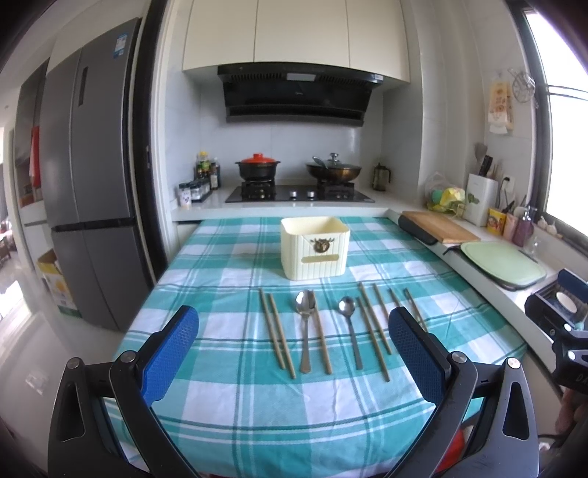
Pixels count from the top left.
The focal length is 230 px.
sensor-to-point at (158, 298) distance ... 0.474 meters
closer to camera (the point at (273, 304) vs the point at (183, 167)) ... The point at (273, 304)
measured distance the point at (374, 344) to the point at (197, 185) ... 1.044 meters
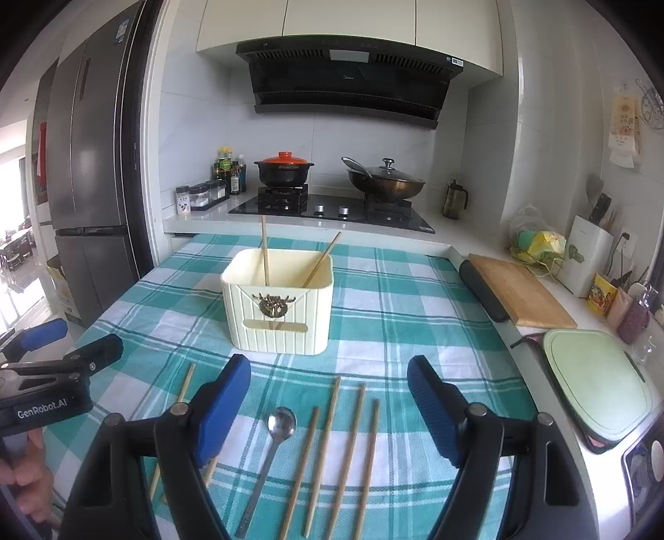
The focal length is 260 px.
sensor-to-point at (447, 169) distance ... 1.145 meters
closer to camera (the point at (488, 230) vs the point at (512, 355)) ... The point at (512, 355)
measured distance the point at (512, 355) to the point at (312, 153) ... 1.225 meters
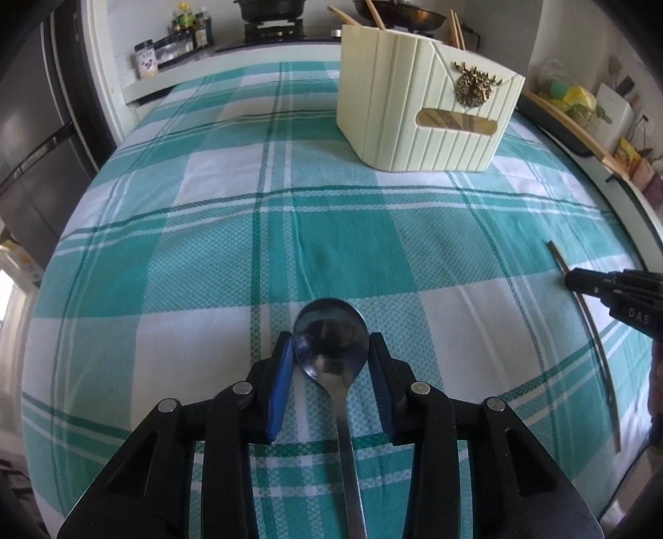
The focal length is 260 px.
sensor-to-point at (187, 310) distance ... 0.137 meters
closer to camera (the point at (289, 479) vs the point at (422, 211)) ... The point at (289, 479)
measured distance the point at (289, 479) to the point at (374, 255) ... 0.140 meters
